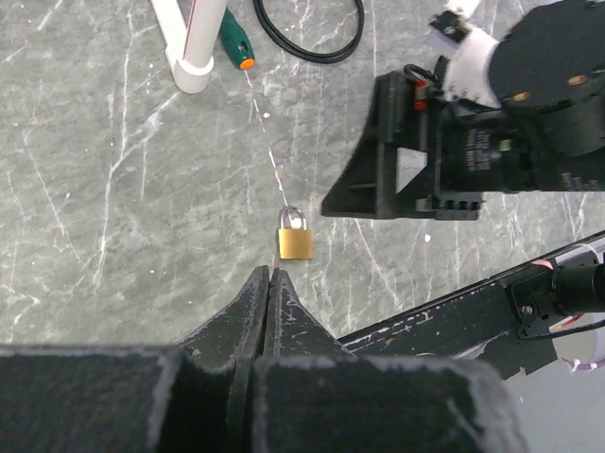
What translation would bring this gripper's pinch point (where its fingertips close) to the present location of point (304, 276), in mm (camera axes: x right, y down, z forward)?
(13, 35, 280)

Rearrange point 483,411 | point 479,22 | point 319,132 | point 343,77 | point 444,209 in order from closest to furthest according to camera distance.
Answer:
1. point 483,411
2. point 444,209
3. point 319,132
4. point 343,77
5. point 479,22

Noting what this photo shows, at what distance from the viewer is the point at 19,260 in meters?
0.33

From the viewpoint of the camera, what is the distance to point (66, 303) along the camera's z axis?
1.092 ft

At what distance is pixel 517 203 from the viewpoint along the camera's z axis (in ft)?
1.94

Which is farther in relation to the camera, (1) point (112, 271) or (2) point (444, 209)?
(1) point (112, 271)

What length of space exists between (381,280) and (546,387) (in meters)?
0.28

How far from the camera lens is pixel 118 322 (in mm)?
346

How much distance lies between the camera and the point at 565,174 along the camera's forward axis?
0.783ft

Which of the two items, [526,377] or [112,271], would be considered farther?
[526,377]

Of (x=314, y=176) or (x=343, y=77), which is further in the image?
(x=343, y=77)

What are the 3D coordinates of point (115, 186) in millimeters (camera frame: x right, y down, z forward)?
(-172, -37, 369)

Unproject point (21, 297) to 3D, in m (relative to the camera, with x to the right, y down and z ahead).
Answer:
(-0.228, 0.058, 0.320)

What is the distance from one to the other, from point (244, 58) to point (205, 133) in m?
0.09

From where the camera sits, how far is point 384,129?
10.97 inches

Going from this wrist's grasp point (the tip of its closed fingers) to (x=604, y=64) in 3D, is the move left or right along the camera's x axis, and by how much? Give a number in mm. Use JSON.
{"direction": "right", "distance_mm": 134}

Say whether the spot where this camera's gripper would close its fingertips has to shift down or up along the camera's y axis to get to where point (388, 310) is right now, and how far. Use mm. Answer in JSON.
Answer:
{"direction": "down", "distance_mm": 76}

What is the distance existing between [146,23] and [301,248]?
11.16 inches

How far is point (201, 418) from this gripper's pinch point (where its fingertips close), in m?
0.10

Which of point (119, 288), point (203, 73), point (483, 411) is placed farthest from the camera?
point (203, 73)

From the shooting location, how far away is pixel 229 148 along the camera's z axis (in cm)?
42.5

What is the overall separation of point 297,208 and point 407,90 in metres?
0.19

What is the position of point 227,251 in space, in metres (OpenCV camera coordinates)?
(-0.074, 0.025, 0.400)

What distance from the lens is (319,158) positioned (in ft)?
1.53

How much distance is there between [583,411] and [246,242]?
1.677 ft

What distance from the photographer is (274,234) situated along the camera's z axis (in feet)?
1.39

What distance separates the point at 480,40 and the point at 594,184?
12.5 cm
